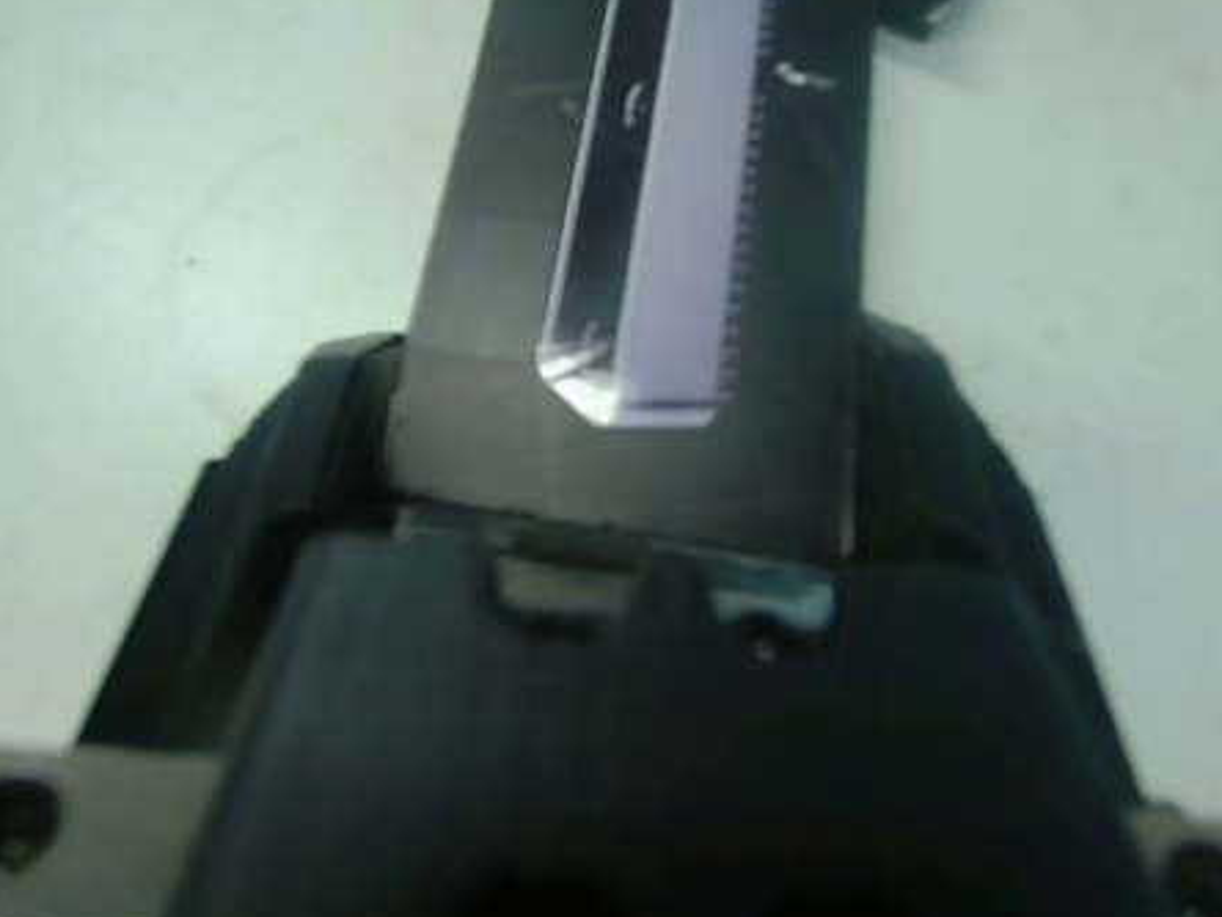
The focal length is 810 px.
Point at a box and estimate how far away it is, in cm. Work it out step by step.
Position in the image: (631, 356)
Opposite edges: (455, 152), (863, 213)
Span in pixels = √((863 − 455)² + (213 − 152)²) = 413 px
Actual span ≈ 5.3 cm
Depth = focal length × actual span ÷ span in pixels = 810 × 5.3 ÷ 413 = 10.4 cm
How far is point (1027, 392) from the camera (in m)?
0.13
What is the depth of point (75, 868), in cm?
4.7
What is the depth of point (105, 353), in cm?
11.5
